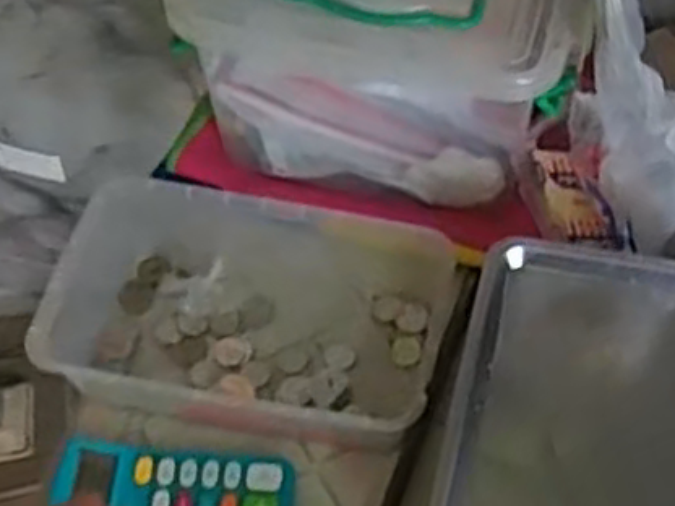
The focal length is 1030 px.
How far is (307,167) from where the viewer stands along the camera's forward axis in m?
0.80

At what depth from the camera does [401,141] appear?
0.76m

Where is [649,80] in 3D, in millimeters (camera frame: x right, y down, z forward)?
(199, -111, 636)

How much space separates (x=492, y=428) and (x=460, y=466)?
53.3cm

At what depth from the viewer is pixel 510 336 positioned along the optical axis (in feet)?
3.56

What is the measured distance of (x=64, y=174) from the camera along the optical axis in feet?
4.29

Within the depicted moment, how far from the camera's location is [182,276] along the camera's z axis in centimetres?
80.6

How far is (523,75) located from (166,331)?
1.038 ft

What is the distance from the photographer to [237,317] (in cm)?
77.7

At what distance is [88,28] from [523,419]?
609 millimetres

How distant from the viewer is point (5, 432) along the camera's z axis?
4.627 ft

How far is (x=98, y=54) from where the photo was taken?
111.5 centimetres

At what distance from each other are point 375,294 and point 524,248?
0.531ft

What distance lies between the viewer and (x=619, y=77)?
62.7cm

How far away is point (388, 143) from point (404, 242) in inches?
3.25

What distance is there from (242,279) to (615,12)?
34.9cm

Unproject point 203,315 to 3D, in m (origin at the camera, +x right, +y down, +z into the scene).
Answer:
(-0.095, 0.045, 0.771)

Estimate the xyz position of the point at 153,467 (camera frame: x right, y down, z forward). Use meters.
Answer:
(-0.116, 0.139, 0.693)
